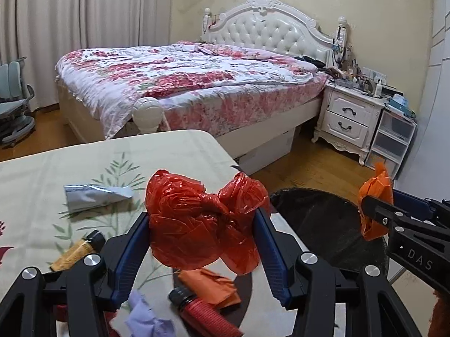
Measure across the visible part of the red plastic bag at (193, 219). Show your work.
True size: about 5.1 cm
Edges: (150, 216), (251, 224)
Size in pixels = sqrt((251 - 150)^2 + (224 - 216)^2) = 101 px
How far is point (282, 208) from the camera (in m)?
0.43
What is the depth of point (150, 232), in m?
0.11
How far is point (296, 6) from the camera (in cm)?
184.2
